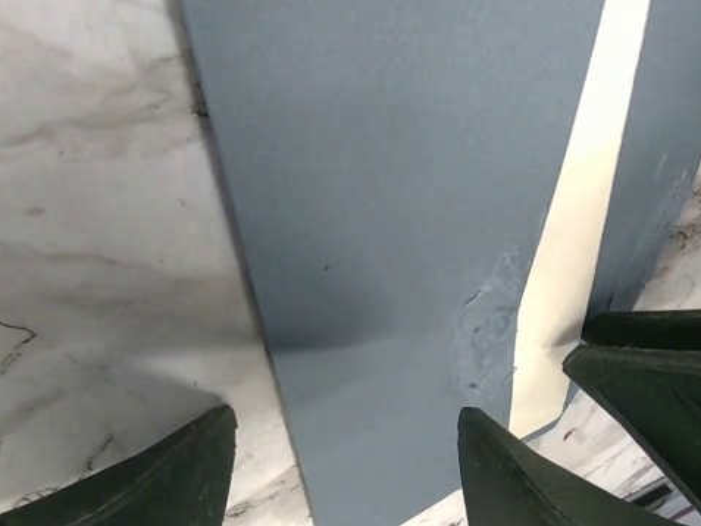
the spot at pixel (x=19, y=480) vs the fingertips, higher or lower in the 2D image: Lower.
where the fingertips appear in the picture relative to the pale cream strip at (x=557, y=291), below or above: Below.
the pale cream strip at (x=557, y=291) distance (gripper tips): 10cm.
